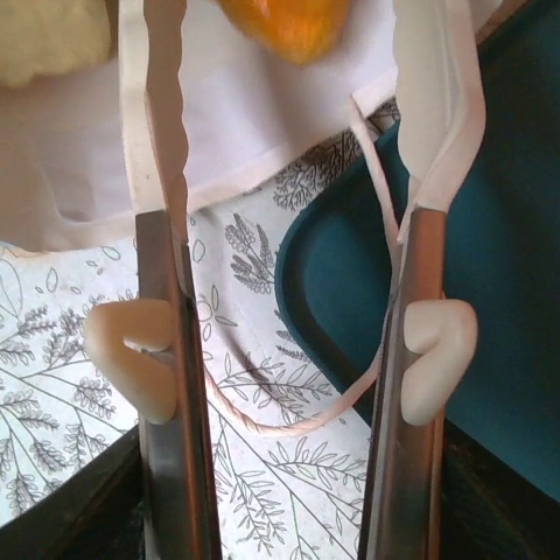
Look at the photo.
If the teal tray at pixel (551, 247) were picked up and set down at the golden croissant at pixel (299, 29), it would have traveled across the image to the left.
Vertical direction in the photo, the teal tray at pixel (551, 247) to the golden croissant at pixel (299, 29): up.
